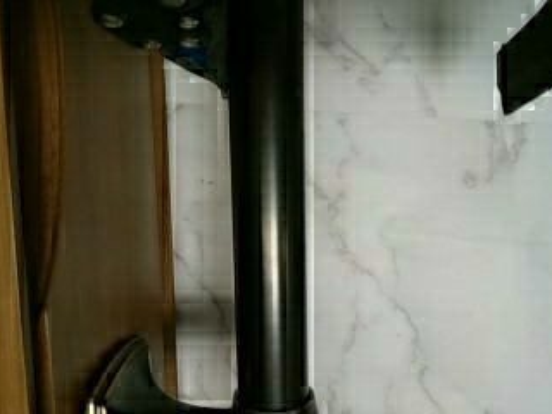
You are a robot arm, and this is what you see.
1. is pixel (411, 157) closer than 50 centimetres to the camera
Yes
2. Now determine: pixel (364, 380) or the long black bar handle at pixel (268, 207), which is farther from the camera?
Pixel (364, 380)
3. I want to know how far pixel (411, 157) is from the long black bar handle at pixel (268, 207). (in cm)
10.0 centimetres
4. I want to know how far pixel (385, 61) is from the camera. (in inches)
8.7 inches
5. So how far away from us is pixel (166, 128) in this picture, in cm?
22.4 centimetres
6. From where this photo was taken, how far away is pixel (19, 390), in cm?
11.2 centimetres
